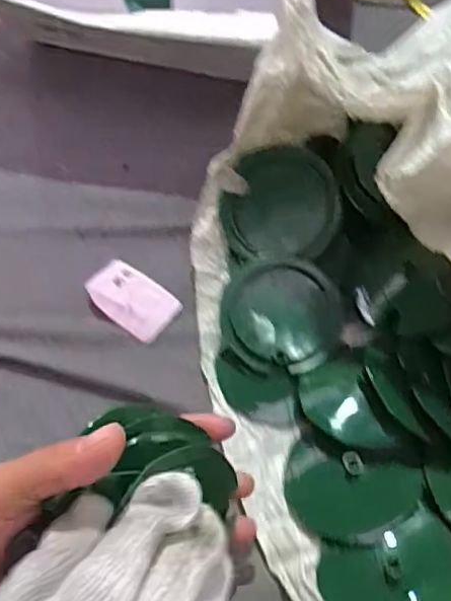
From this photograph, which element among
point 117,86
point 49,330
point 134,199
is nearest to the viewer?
point 49,330

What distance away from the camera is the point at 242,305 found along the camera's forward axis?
0.379 metres

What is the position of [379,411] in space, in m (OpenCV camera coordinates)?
(0.090, 0.065, 0.343)

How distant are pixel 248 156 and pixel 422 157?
0.426ft

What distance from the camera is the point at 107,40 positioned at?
0.489 meters

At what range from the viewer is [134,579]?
20.3 cm

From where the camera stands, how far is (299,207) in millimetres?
393

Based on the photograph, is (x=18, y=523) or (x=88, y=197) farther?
(x=88, y=197)

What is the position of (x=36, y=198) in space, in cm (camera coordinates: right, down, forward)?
(-12.8, -6.8, 43.8)

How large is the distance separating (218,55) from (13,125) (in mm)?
162

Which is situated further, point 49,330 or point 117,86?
point 117,86

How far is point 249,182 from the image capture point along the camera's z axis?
1.300 ft

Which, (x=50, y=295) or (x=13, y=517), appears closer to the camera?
(x=13, y=517)

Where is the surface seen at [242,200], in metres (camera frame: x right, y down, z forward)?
(0.012, -0.063, 0.397)

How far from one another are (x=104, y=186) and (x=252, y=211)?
114 millimetres

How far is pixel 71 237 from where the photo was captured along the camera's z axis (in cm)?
41.8

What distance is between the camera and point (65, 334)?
382 mm

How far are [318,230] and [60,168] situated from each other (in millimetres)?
192

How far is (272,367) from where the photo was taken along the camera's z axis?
14.47 inches

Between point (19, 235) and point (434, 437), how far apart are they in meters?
0.290

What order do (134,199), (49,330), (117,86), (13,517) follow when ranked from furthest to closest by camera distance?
(117,86) → (134,199) → (49,330) → (13,517)

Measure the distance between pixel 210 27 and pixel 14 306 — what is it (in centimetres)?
21.1

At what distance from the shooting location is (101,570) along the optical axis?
198 millimetres
